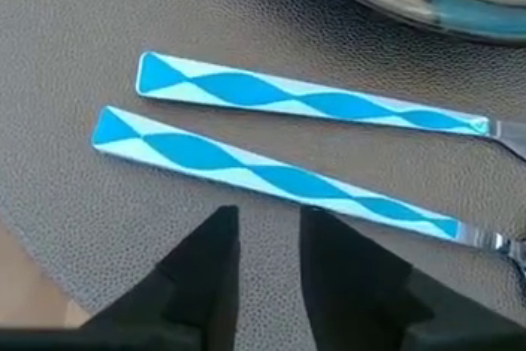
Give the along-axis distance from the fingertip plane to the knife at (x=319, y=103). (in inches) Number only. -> 2.6
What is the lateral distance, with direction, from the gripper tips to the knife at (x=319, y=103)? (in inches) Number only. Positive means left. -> -0.8
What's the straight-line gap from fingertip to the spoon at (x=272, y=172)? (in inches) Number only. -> 2.1
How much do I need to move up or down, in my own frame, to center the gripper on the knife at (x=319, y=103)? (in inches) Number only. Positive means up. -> 0.4
